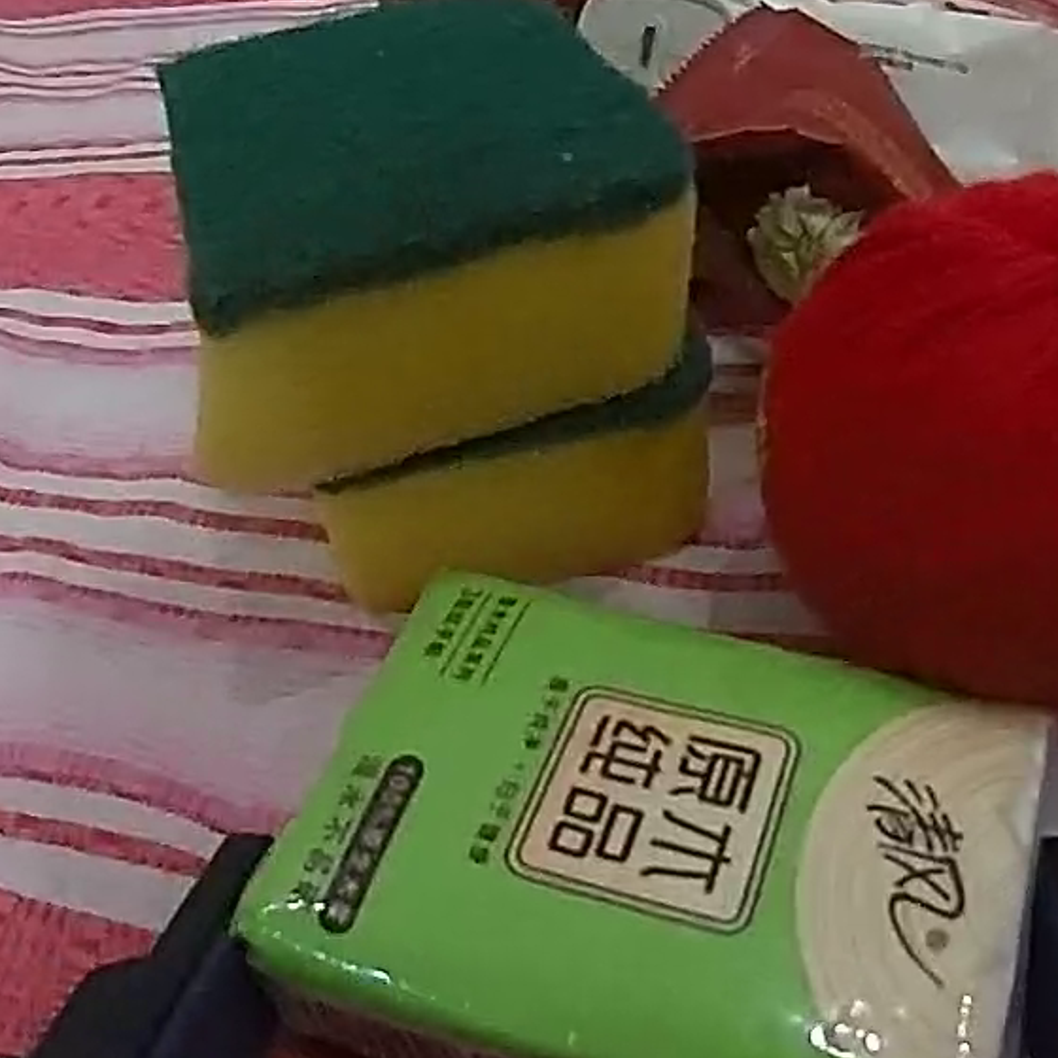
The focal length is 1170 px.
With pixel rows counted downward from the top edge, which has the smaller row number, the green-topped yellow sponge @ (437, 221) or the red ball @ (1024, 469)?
the green-topped yellow sponge
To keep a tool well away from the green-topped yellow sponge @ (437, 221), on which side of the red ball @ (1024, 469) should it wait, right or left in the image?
right
